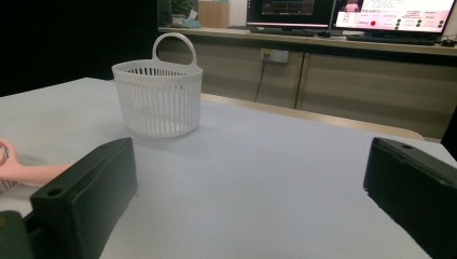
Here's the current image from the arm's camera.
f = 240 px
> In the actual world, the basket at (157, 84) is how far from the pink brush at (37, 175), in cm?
16.1
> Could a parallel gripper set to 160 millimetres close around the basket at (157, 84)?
yes
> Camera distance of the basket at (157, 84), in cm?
30.7
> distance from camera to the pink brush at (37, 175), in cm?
22.2
